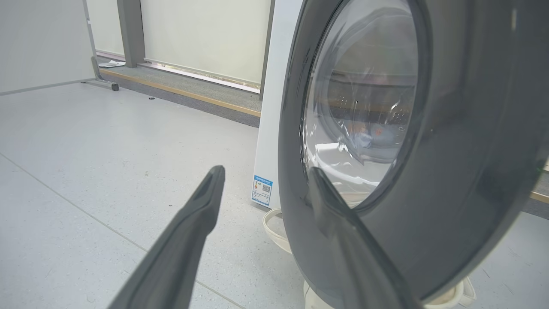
Compute the depth of the surface at <169, 60> in camera coordinates. Report lengths in cm.
195.8 cm.
Could you tell me how far apart the surface at <145, 166> and the small blue label at pixel <262, 189> really are (cm)?
56.9 cm.
How far off is the surface at <80, 137> from the surface at <182, 120> (cm)?
53.7 cm.
